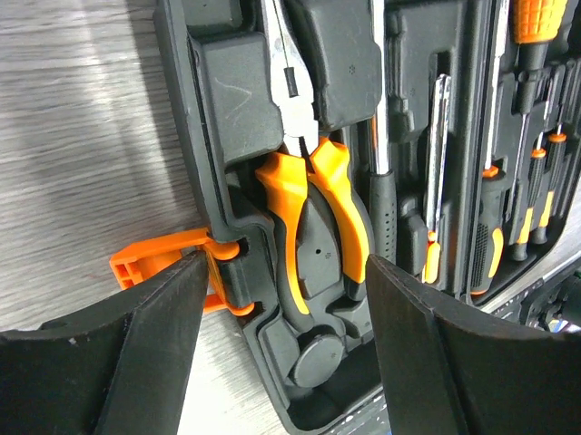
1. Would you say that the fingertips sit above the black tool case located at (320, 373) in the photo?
Yep
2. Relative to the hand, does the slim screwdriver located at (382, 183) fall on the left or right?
right
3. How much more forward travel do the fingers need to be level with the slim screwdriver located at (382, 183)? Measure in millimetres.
45
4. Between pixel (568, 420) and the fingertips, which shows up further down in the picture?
Pixel (568, 420)
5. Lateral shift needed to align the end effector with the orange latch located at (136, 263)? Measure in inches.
2.2 to the left
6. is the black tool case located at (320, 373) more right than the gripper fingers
Yep
